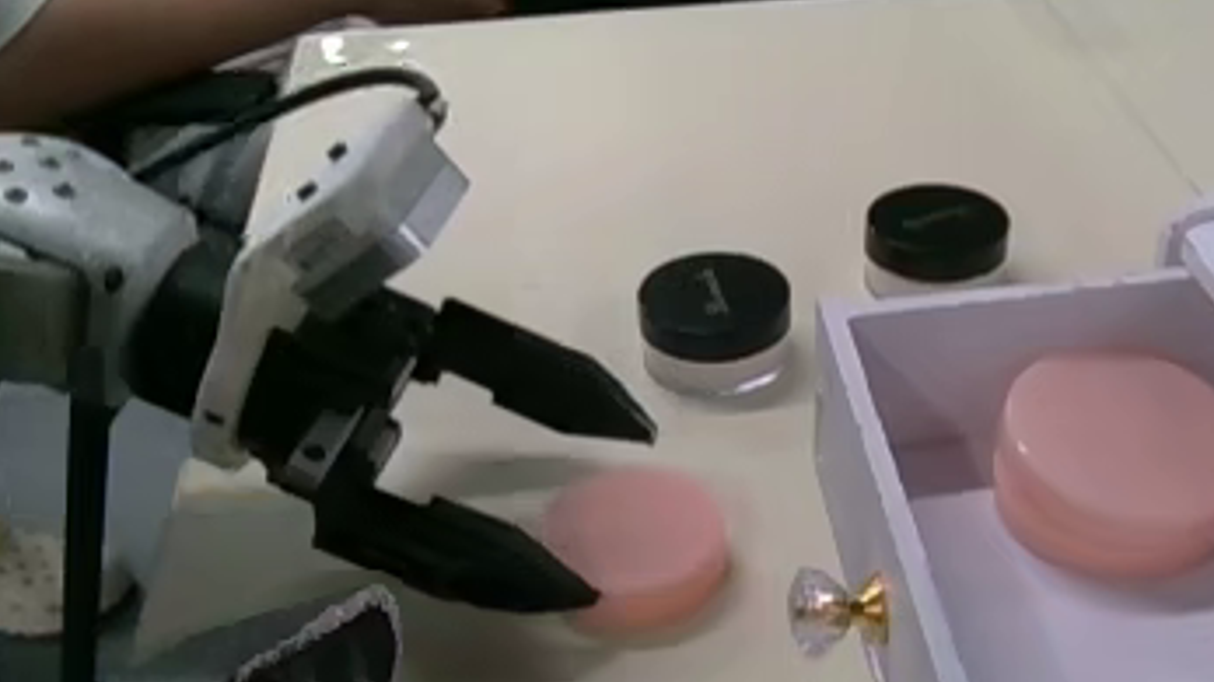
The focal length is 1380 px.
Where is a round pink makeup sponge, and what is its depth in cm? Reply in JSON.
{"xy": [641, 533], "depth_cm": 39.0}
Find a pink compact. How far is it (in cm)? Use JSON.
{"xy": [1124, 459], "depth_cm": 28.4}
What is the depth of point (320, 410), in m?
0.355
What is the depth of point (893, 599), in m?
0.249
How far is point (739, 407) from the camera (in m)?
0.458
